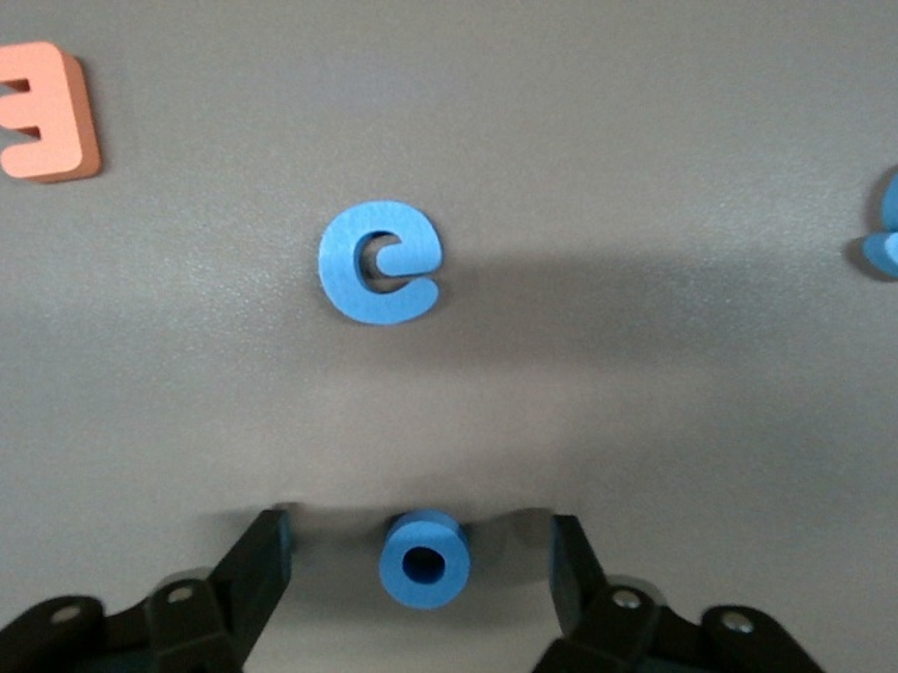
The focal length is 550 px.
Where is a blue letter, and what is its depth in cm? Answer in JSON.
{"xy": [416, 255], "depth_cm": 13.9}
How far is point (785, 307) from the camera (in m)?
0.148
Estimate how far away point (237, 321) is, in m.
0.147
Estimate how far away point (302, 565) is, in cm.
15.4
